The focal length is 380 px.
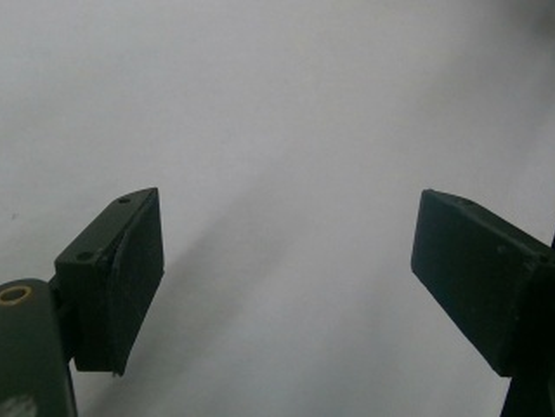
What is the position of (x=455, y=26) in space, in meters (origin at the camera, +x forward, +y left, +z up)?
(0.261, -0.119, 0.122)

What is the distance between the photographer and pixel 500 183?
0.700 ft

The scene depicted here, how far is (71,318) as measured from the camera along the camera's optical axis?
0.207 ft

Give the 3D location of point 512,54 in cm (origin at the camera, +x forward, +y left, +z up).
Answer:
(27.0, -16.1, 10.6)

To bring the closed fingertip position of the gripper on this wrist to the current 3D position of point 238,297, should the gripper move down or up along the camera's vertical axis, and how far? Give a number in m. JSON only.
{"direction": "down", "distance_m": 0.031}

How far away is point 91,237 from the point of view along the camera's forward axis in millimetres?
70

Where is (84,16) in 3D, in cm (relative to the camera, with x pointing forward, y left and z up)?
(16.6, 8.9, 8.8)

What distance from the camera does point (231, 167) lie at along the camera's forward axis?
160 mm

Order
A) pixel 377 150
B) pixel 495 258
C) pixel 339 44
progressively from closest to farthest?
pixel 495 258
pixel 377 150
pixel 339 44

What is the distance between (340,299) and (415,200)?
6.7 centimetres

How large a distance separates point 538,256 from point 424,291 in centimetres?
10.2

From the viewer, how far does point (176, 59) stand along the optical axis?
17.2 centimetres

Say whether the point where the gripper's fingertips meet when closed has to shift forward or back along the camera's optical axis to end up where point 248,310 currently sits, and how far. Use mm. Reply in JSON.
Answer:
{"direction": "forward", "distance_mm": 27}

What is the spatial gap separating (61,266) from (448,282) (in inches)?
3.33

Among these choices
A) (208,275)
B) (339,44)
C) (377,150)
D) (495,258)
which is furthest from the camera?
(339,44)

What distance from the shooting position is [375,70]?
0.217 m

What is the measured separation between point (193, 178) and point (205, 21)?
9.1cm

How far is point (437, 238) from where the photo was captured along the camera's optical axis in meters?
0.097

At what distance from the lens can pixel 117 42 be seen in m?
0.166

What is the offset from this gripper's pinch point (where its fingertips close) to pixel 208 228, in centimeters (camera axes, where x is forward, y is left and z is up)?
(3.3, 2.8, -0.6)

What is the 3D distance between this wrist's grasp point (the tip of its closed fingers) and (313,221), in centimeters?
5.3

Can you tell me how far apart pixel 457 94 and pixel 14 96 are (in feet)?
0.755

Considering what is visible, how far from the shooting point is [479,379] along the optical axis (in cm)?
16.1

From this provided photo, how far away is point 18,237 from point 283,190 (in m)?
0.102

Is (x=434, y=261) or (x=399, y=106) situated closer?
(x=434, y=261)

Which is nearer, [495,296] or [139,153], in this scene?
[495,296]
